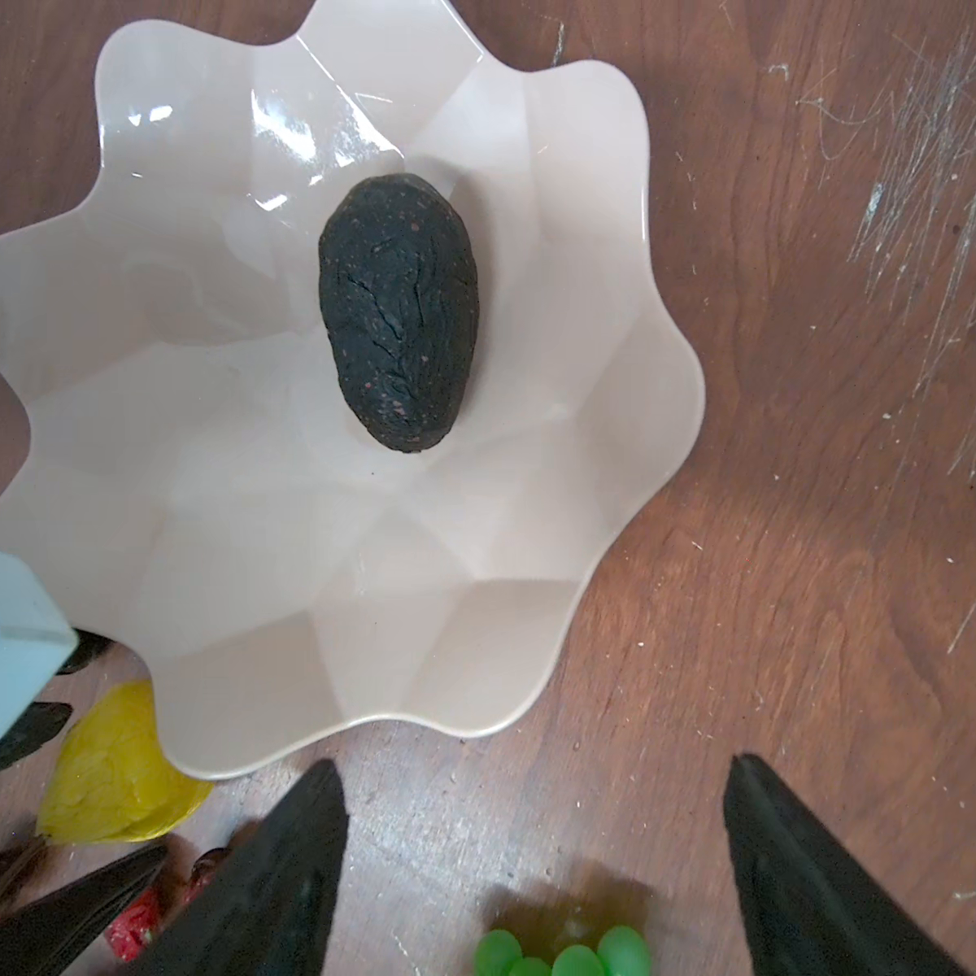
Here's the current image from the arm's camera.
Please give the horizontal and the vertical move that line up the jaws with the dark avocado at (x=403, y=311). [inches]
1.7 in to the left, 2.0 in up
Is the pale peach fruit bowl at (x=259, y=551) on the left or right of the gripper as seen in the photo?
left
In the direction the gripper is pointing, how far off is the pale peach fruit bowl at (x=259, y=551)? [inches]
4.9 in
Along the approach direction, how far is the dark avocado at (x=403, y=311) past the fingertips? [inches]
4.9 in
